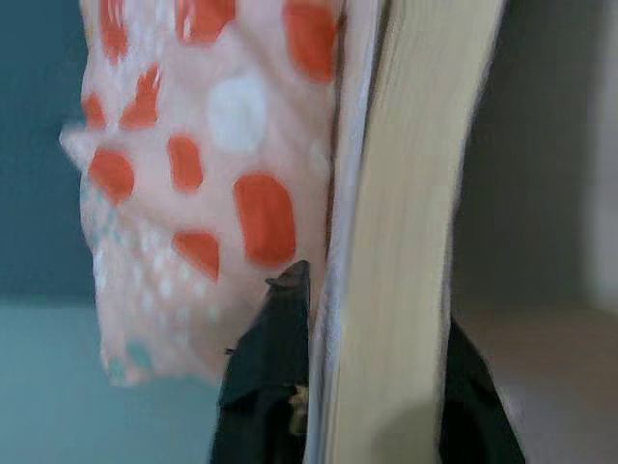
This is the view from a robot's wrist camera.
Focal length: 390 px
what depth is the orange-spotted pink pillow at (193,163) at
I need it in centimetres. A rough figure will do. The orange-spotted pink pillow at (193,163) sits about 28 centimetres away.
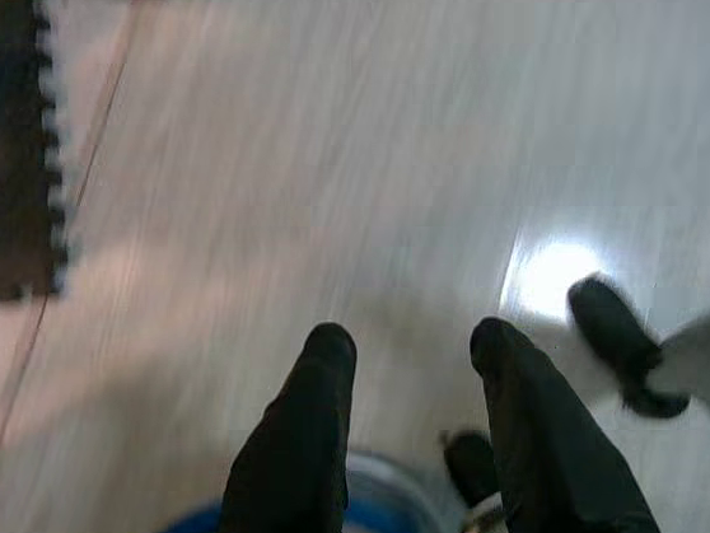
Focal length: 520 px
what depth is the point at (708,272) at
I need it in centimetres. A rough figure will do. The point at (708,272) sits about 60 centimetres away.
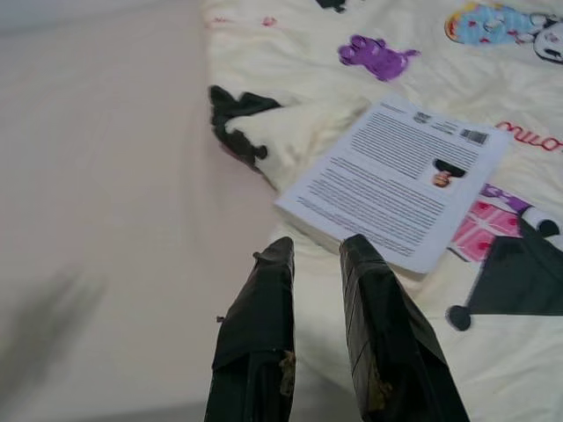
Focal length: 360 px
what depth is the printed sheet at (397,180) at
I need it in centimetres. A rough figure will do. The printed sheet at (397,180) sits about 33 centimetres away.
